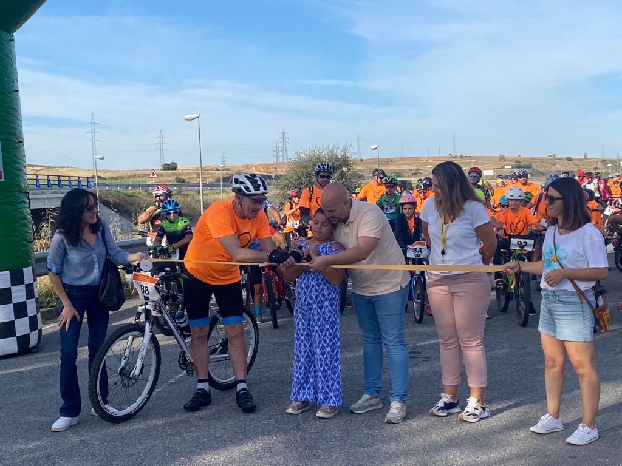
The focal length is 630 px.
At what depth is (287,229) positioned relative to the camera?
11.9 meters

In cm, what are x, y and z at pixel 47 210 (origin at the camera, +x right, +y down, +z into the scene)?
(-648, -56, 1550)

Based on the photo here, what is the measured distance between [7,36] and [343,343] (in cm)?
527

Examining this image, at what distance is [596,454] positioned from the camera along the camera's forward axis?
4.10 meters

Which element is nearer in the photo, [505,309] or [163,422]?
[163,422]

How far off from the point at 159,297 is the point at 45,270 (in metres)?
4.99

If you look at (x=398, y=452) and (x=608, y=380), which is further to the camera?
(x=608, y=380)

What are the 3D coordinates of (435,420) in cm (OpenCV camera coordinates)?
(96, 145, 486)

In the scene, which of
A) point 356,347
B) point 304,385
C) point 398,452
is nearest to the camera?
point 398,452

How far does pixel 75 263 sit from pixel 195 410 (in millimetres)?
1553

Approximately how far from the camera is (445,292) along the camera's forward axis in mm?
4848

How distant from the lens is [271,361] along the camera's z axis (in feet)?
22.1

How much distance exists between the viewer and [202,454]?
4305 mm

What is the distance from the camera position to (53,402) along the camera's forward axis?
554cm

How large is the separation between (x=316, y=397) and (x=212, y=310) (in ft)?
4.39

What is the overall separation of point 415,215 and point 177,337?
5380mm

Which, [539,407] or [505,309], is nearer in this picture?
[539,407]

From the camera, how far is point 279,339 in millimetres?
7785

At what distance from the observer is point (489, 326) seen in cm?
830

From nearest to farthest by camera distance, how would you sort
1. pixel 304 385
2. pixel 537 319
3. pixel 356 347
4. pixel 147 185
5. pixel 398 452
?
pixel 398 452 < pixel 304 385 < pixel 356 347 < pixel 537 319 < pixel 147 185

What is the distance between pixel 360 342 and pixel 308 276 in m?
2.73

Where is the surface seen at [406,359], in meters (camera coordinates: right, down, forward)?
(0.75, 1.00, 4.97)

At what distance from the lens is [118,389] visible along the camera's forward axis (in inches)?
199
